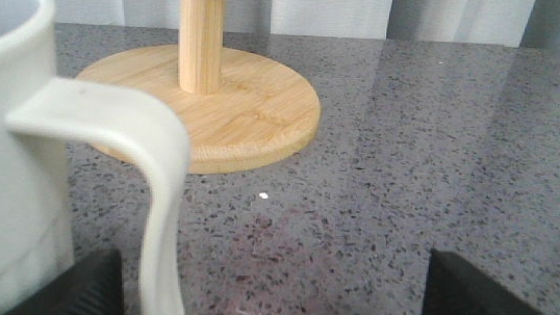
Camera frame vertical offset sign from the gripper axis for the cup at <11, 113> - Up
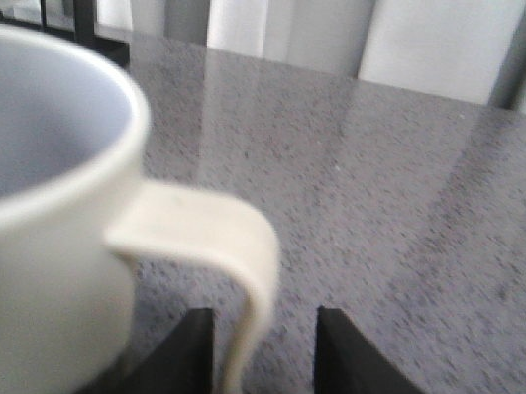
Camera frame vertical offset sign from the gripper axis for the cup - Up
